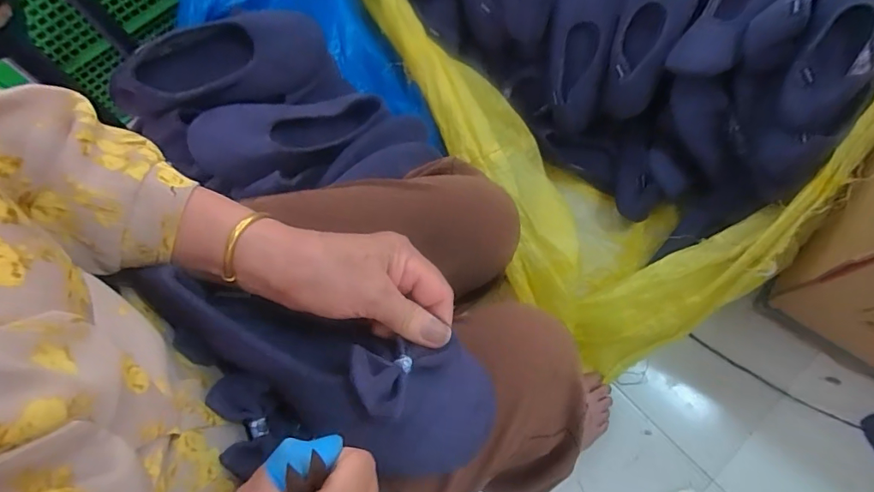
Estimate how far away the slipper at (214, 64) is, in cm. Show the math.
Edge pixels: (109, 87), (336, 64)
Real span across the view: about 28.0 cm
Span in the image = sqrt((336 - 109)^2 + (87 - 64)^2) = 228 px
Focal length: about 480 px
Depth = focal length * real span / span in the image = 480 * 28.0 / 228 = 58.9 cm
